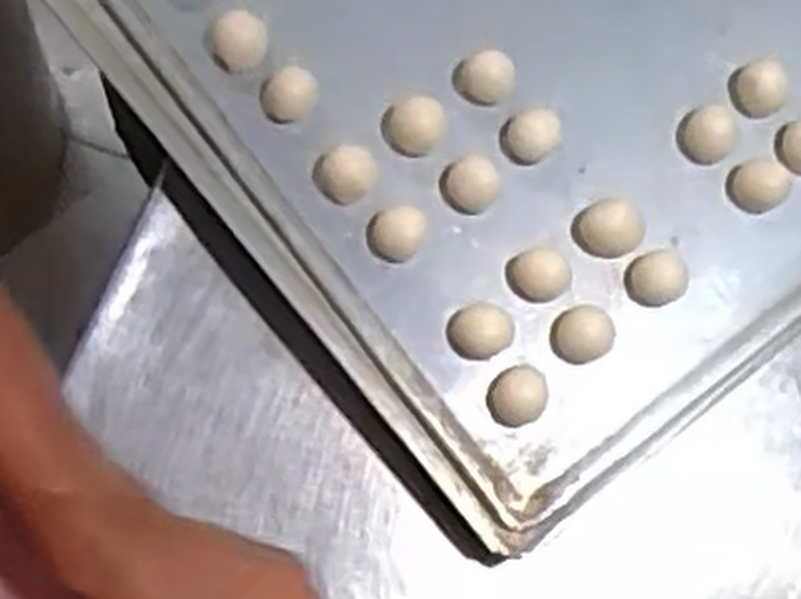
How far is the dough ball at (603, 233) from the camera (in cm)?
57.2
